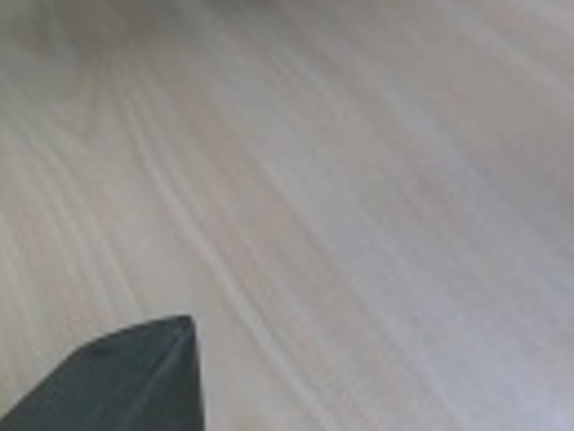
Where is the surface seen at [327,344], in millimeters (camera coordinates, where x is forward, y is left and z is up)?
(216, -9, -29)

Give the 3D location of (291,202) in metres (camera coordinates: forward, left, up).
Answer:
(0.260, -0.002, 0.003)

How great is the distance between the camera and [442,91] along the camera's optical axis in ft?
0.90

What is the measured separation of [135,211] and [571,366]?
5.44 inches

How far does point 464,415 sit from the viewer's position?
188mm

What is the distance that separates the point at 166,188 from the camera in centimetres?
28.3

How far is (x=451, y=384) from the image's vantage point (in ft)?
0.64

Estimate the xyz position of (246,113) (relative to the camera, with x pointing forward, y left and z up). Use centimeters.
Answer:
(30.0, 1.0, 3.0)

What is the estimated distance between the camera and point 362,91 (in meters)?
0.29

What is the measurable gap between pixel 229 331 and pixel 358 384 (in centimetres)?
3.9

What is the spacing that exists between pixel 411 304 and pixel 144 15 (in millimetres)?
197

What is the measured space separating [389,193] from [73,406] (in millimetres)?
172

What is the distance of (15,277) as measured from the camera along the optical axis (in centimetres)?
27.5

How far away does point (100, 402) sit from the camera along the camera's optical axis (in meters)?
0.09

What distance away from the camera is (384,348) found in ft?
0.69

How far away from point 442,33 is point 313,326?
118 millimetres

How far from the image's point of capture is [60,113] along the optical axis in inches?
13.28
